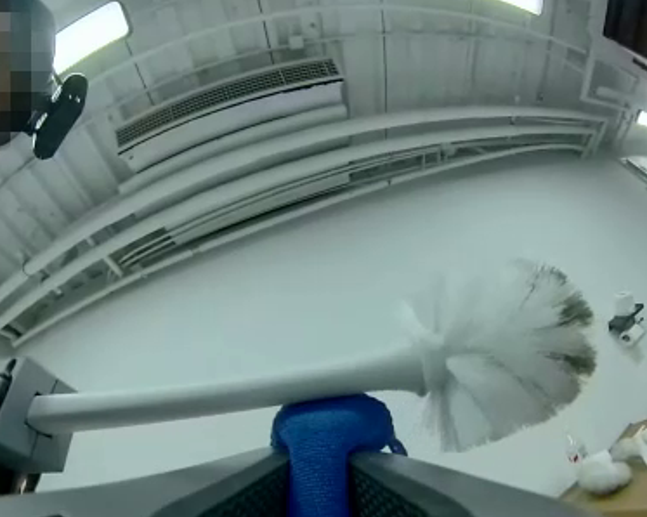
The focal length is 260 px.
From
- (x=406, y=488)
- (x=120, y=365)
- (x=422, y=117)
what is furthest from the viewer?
(x=422, y=117)

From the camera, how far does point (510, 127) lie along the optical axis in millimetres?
1831

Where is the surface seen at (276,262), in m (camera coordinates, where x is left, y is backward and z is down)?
(0.273, -1.524, 0.021)

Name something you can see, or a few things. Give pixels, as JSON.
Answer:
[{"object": "bristles", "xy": [510, 347]}, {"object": "handle", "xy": [226, 396]}]

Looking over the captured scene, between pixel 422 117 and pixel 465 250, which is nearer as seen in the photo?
pixel 465 250

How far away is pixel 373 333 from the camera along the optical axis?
1.092 metres

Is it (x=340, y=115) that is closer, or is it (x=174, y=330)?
(x=174, y=330)

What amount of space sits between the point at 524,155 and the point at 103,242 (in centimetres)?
357.5

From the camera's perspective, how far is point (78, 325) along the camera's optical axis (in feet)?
4.746

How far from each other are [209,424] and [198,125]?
1.492 m

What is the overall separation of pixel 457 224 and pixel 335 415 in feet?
5.605

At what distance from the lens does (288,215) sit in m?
1.694

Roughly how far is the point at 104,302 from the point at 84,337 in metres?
0.295

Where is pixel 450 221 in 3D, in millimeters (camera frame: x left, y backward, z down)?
(-793, -1593, -258)

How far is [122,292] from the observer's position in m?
1.594

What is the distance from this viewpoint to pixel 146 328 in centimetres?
131.2

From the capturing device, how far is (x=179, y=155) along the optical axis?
1.381m

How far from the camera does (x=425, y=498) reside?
1.97 inches
